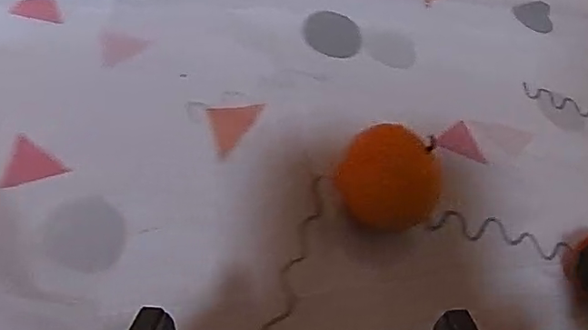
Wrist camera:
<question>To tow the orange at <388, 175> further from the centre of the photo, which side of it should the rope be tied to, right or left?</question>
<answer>right</answer>
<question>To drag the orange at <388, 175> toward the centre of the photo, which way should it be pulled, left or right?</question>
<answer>left</answer>
